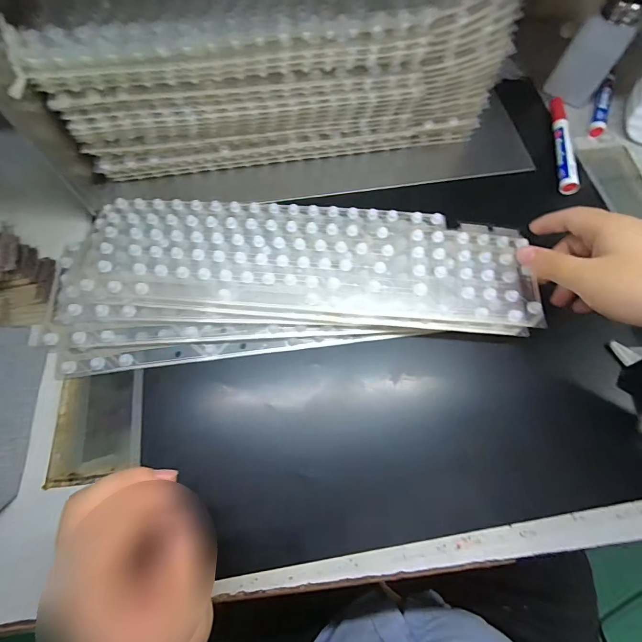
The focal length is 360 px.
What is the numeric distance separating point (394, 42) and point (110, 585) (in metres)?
0.425

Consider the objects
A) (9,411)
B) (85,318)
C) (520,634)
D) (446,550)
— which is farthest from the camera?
(520,634)

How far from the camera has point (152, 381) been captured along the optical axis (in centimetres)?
30.0

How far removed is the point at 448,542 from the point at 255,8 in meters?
0.442

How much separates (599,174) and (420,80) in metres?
0.245

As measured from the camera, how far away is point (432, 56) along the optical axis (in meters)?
0.327

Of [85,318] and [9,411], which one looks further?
[85,318]

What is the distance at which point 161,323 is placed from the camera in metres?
0.315

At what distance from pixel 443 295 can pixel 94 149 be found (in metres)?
0.360

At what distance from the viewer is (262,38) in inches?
11.38

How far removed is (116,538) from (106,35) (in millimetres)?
352

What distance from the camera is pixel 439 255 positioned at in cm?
32.9

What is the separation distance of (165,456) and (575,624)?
51.5 cm

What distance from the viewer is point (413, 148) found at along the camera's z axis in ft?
1.357

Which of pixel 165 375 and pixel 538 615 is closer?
pixel 165 375

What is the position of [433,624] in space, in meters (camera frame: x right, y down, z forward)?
(0.113, 0.303, 0.358)

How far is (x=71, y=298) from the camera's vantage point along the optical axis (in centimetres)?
31.5

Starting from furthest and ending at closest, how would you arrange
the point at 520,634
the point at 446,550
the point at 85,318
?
the point at 520,634 → the point at 85,318 → the point at 446,550

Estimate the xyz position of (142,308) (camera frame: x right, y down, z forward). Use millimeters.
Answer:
(-158, -11, 318)

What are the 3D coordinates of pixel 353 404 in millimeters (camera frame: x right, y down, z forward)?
(27, 69, 295)

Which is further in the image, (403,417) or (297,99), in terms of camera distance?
(297,99)

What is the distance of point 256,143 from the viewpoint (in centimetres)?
37.6

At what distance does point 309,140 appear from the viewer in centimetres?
38.2
